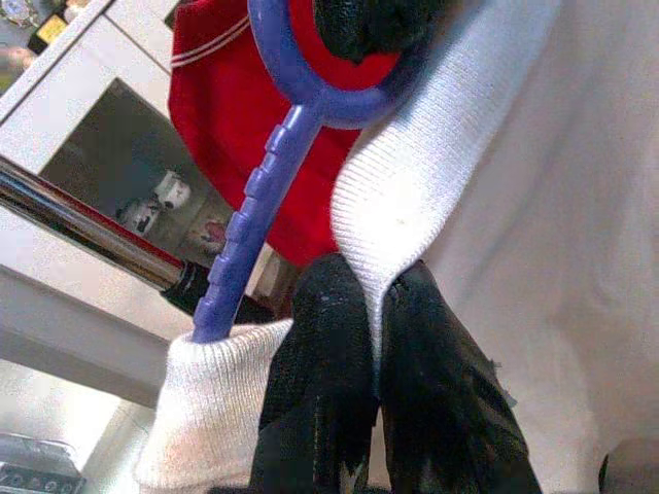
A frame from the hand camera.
In this photo, of point <510, 419> and point <474, 136>, the one closer to the camera is point <510, 419>.
In this photo, of point <171, 384> and point <434, 346>, the one closer to the camera is point <434, 346>.
Point <474, 136> and point <208, 342> are 6.9 centimetres apart.
Measured in 3D, the distance from point <434, 346> to point <412, 91> is 4.9 centimetres.
